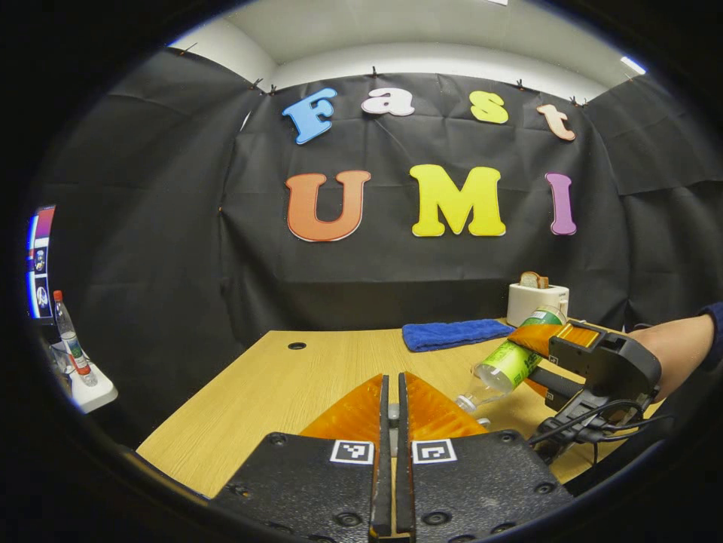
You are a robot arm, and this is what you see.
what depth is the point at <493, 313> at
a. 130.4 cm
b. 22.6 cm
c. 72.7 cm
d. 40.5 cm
c. 72.7 cm
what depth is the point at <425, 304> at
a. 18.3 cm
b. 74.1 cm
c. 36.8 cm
b. 74.1 cm
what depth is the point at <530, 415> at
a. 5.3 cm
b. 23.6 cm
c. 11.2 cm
b. 23.6 cm
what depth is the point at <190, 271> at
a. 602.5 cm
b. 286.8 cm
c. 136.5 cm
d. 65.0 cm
d. 65.0 cm
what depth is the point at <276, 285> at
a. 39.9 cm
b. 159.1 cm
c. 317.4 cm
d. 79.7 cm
d. 79.7 cm
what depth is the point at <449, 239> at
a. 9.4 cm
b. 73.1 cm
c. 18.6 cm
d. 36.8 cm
b. 73.1 cm
